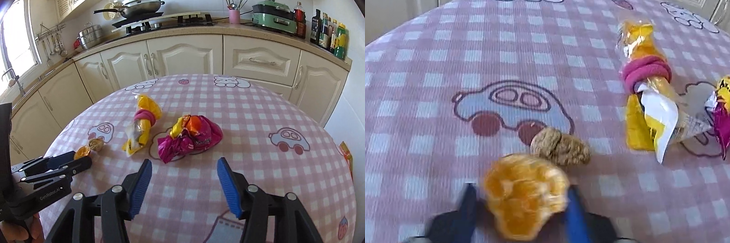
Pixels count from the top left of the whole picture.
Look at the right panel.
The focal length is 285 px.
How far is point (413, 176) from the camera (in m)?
0.129
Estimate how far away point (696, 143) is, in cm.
16.2
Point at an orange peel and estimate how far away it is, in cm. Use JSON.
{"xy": [524, 202], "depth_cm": 12.0}
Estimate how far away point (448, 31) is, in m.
0.205
